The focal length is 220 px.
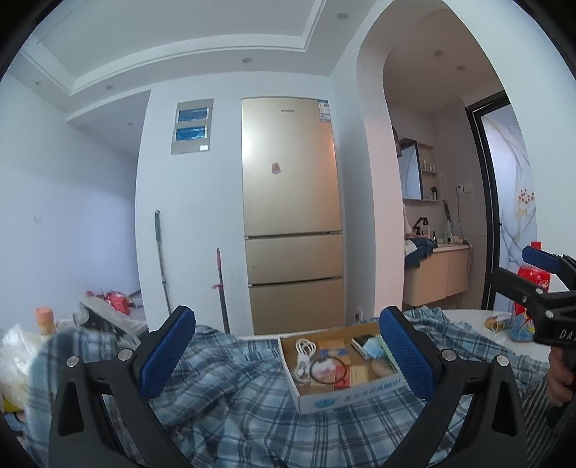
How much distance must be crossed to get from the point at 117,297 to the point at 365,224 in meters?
2.896

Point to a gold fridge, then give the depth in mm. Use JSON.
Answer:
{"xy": [291, 215], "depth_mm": 1133}

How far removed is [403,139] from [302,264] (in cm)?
163.4

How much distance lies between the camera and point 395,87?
1.497 metres

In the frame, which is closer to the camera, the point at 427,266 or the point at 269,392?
the point at 269,392

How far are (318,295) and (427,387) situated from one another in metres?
1.134

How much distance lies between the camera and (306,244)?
3.771 ft

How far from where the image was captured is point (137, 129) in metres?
2.114

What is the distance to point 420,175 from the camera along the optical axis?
70.30 inches

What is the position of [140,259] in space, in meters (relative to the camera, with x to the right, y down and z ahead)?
(-1.174, 0.132, 1.478)

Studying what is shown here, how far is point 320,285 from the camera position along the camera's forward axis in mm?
1161

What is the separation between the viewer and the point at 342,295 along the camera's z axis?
118.2 cm

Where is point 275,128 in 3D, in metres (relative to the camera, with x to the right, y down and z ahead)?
(-0.066, -0.629, 1.101)

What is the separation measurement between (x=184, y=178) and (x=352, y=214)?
1306 millimetres

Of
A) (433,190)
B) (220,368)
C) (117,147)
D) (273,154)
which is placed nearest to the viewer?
(220,368)

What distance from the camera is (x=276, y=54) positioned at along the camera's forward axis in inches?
52.77

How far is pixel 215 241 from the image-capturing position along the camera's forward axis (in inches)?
61.93

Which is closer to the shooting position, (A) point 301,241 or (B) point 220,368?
(B) point 220,368

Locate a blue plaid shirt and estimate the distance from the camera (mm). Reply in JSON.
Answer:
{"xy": [252, 406], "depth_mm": 247}
